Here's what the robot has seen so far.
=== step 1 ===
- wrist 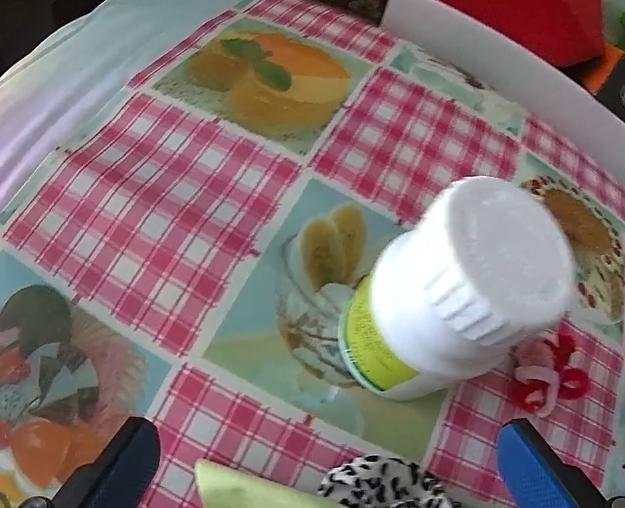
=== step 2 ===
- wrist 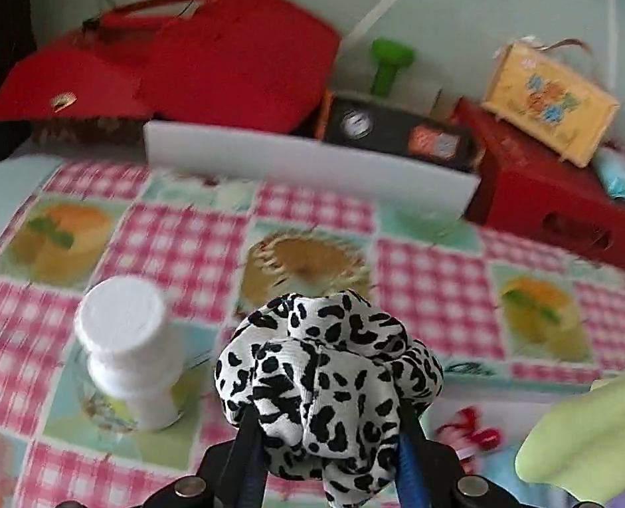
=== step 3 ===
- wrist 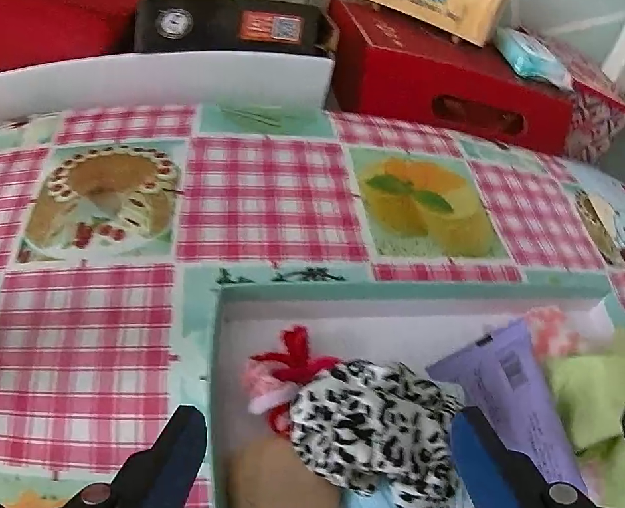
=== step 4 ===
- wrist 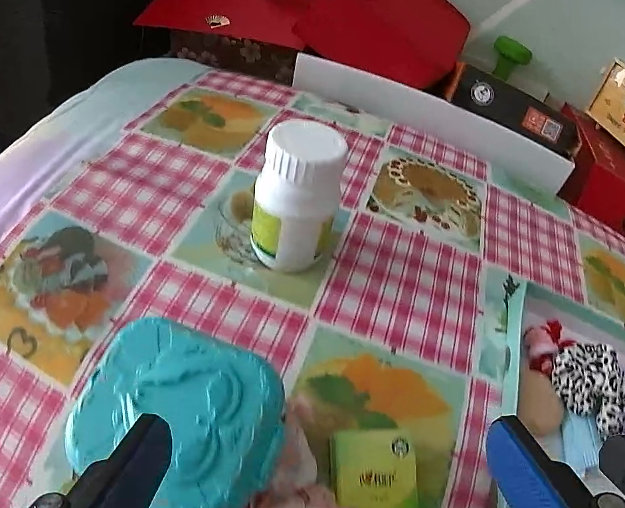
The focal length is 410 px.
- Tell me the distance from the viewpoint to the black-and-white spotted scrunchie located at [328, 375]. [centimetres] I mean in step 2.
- 10.0 cm
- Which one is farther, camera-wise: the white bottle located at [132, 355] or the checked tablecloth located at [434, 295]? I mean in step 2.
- the checked tablecloth
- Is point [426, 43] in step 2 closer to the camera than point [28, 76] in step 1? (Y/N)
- N
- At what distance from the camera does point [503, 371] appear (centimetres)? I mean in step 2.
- 31.8 cm
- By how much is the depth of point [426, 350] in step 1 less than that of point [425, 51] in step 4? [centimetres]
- 34.7 cm
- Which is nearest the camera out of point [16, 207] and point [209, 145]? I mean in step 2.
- point [16, 207]
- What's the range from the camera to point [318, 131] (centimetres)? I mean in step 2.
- 45.9 cm
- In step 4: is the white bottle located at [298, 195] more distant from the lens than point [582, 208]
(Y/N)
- N
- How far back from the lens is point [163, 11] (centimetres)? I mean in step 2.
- 50.9 cm
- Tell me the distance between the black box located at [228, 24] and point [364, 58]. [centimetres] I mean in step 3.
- 16.0 cm
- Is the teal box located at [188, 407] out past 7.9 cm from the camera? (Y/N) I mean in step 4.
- Y
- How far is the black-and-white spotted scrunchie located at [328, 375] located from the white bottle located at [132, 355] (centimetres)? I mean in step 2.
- 12.3 cm
